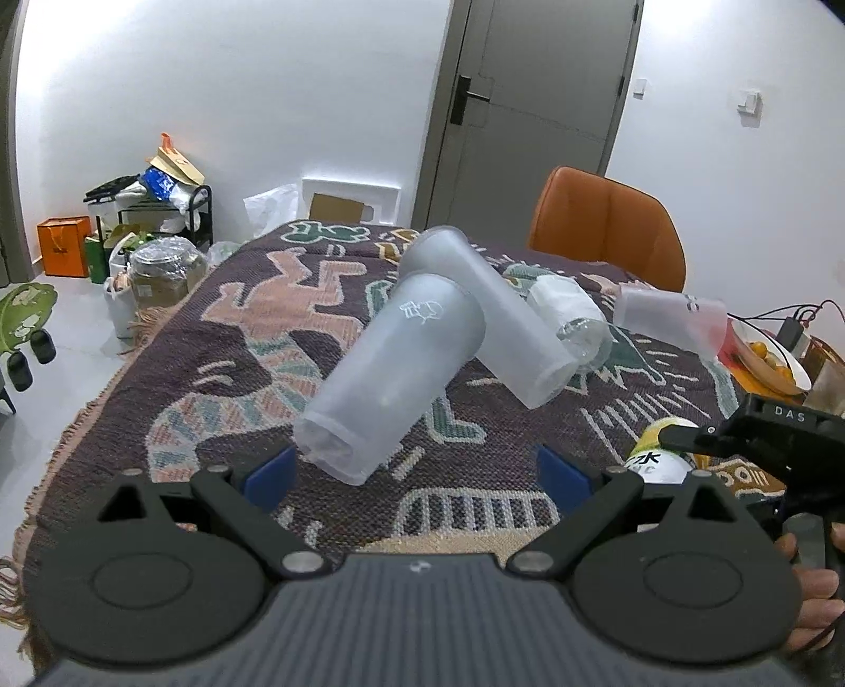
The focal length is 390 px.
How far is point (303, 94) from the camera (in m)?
1.382
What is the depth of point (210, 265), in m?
1.338
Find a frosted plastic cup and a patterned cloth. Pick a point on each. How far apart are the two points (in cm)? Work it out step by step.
Frosted plastic cup: pixel (426, 330), depth ≈ 25.7 cm
Patterned cloth: pixel (221, 382), depth ≈ 27.0 cm
Difference across the image ≈ 15.9 cm
Depth difference = 27.0 - 25.7 = 1.3 cm
Distance = sqrt(difference across the image^2 + depth difference^2) = sqrt(15.9^2 + 1.3^2) = 16.0 cm
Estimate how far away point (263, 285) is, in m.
0.391
